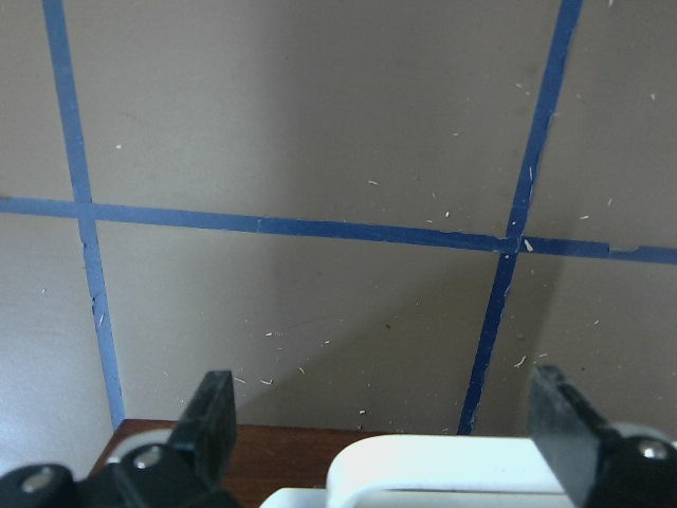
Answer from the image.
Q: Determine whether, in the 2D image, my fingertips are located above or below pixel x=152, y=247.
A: Below.
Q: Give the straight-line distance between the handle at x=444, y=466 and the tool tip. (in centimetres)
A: 6.8 cm.
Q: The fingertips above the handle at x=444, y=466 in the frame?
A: Yes.
